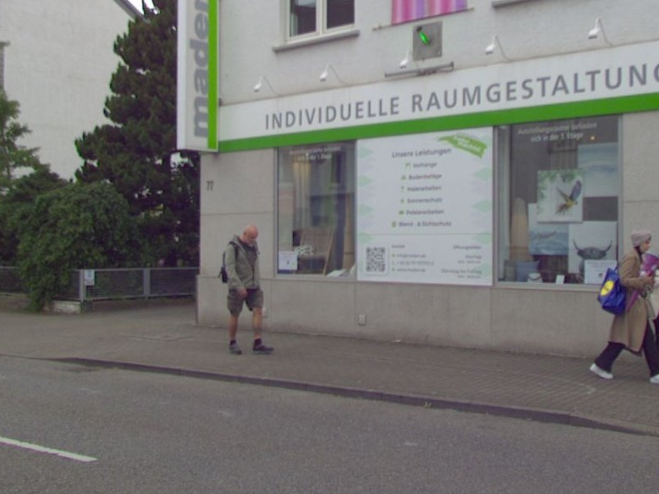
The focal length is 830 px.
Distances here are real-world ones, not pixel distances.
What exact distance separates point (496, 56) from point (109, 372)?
6.66 meters

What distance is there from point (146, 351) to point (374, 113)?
4863 millimetres

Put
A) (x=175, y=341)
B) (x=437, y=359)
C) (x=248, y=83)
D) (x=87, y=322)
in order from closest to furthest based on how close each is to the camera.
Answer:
(x=437, y=359) → (x=175, y=341) → (x=248, y=83) → (x=87, y=322)

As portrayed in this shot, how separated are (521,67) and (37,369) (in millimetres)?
7600

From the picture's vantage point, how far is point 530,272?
37.2 ft

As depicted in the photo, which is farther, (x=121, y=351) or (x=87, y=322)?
(x=87, y=322)

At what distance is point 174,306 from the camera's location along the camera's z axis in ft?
64.6

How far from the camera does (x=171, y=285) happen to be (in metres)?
21.3

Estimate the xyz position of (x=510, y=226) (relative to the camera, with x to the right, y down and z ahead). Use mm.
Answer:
(2540, -288, 11684)

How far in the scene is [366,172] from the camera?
12763mm

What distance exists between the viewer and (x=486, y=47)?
11.5m

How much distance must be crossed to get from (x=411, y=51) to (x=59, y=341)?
294 inches

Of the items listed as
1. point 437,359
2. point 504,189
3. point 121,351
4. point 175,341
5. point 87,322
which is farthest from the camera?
point 87,322

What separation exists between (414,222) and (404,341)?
172 cm

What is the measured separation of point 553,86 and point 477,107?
3.66 ft

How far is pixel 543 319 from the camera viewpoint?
35.8 ft

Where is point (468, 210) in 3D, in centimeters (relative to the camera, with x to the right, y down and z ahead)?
(195, -50, 1167)

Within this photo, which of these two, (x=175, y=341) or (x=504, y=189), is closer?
(x=504, y=189)

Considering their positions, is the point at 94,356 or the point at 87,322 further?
the point at 87,322

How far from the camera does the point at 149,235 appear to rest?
20.2 metres

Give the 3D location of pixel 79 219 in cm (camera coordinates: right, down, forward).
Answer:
(-560, -60, 1864)

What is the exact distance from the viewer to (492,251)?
11421 mm

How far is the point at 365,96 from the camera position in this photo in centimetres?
1279
